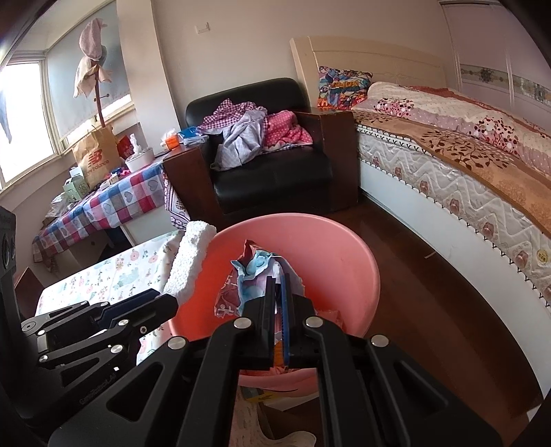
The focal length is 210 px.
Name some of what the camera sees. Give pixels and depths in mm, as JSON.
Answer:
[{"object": "crumpled colourful wrapper", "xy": [253, 278], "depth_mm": 156}]

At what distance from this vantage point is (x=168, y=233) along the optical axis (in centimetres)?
36.6

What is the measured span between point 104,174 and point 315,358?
153.3cm

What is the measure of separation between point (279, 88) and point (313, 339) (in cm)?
150.0

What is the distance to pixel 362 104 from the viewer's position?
1.07 meters

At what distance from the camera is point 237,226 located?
0.963 feet

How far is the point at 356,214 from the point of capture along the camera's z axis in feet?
3.62

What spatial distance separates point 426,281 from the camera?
673 millimetres

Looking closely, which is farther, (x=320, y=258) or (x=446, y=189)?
(x=446, y=189)

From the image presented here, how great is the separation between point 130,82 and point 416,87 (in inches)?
82.68

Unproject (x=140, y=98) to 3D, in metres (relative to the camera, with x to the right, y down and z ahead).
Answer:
(-0.956, -0.899, 1.056)

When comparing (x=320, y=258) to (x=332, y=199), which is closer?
(x=320, y=258)

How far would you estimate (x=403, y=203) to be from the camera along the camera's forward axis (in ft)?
2.65

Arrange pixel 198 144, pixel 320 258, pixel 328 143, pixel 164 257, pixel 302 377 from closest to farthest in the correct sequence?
pixel 302 377 → pixel 320 258 → pixel 164 257 → pixel 198 144 → pixel 328 143

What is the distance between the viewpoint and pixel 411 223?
0.80m

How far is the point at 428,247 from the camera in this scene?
2.596 feet

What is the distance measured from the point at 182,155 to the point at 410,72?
2056mm

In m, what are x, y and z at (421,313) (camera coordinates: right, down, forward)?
(0.520, 0.310, 0.584)
